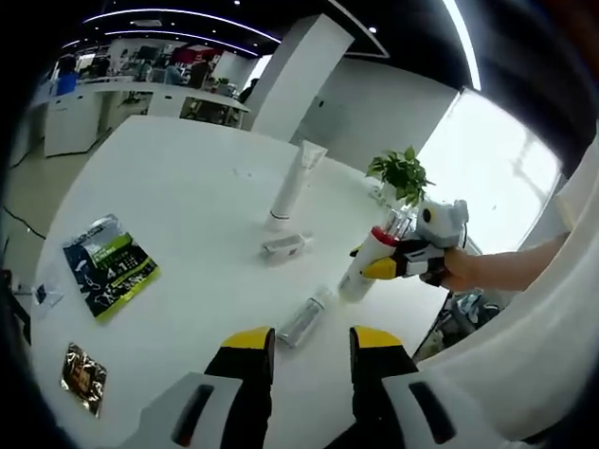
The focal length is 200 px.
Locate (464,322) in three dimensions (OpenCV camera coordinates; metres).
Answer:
(1.242, 0.718, 0.981)

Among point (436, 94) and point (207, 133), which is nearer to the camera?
point (207, 133)

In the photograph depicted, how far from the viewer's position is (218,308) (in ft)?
0.718

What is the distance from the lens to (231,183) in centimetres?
47.9

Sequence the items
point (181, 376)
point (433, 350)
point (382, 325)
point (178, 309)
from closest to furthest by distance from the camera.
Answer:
point (181, 376) → point (178, 309) → point (382, 325) → point (433, 350)

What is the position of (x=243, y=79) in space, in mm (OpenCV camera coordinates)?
(-1738, -4391, 4680)

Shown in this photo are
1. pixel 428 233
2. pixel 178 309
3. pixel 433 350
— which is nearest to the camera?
pixel 178 309

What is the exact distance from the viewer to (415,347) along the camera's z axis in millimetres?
297

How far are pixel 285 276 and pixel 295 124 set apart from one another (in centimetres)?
295.9

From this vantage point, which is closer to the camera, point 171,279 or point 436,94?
point 171,279

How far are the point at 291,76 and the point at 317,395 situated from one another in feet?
9.763

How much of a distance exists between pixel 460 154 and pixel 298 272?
2.590 meters

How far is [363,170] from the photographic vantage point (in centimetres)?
271.1

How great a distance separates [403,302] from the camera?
0.402 metres

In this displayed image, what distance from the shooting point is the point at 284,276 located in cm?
31.7

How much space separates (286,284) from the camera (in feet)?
0.995

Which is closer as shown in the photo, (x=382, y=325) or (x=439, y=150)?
(x=382, y=325)

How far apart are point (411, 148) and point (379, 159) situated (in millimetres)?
218

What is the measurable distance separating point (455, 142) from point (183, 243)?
9.193ft

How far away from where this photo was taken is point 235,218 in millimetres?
375

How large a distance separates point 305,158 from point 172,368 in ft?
1.143

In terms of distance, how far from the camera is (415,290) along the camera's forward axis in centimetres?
47.6

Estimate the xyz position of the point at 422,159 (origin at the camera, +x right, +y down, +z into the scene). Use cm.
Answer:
(155.8, -86.5, 213.0)
